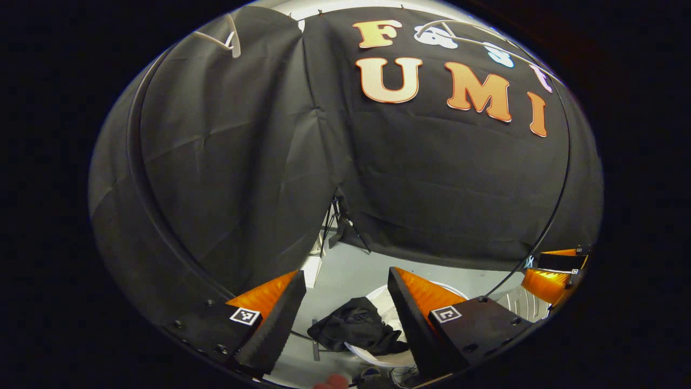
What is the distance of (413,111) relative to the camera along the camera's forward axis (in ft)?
2.086

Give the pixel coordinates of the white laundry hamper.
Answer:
(378, 361)

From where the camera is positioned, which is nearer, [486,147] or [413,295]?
[413,295]

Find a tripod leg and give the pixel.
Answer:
(359, 237)

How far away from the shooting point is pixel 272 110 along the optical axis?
608mm

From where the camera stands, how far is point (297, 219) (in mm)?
886

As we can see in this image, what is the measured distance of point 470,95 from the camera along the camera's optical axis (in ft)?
1.489

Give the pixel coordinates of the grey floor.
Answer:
(356, 270)

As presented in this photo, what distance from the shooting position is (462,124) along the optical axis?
55.1 cm

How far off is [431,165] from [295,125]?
2.224ft

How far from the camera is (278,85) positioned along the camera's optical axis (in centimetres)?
57.9

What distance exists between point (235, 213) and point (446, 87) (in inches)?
41.54

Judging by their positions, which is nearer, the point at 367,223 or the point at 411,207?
the point at 411,207

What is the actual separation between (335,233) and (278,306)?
114.4 centimetres

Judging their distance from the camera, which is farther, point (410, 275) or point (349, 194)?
point (349, 194)

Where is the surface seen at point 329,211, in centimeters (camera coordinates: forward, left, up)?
(108.6, 9.1, -10.7)

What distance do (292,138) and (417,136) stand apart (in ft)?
1.902

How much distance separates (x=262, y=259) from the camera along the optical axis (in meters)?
0.720

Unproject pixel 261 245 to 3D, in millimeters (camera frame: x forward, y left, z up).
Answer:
(712, 384, -259)

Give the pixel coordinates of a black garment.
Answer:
(357, 326)

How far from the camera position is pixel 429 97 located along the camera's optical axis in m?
0.564
